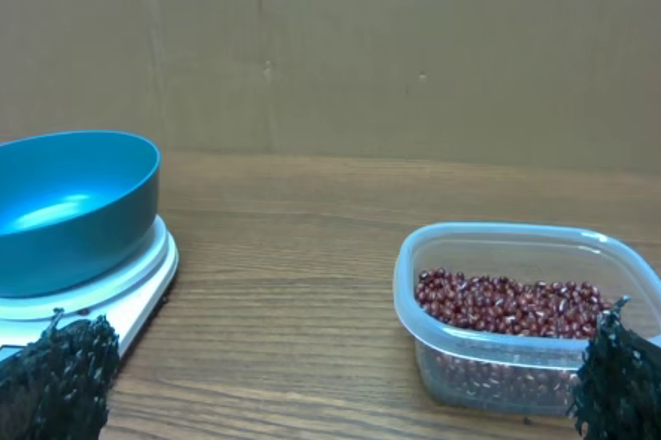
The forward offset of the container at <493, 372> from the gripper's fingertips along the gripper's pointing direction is 12.1 centimetres.
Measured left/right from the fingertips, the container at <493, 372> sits 7.4 centimetres to the right.
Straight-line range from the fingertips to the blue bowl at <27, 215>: 41.4 centimetres.
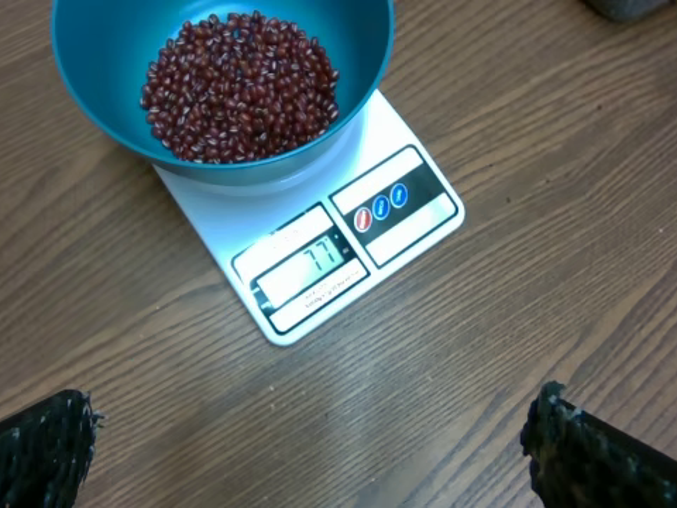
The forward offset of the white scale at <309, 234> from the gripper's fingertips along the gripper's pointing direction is 18.9 centimetres.
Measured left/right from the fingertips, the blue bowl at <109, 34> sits 11.5 centimetres to the left.
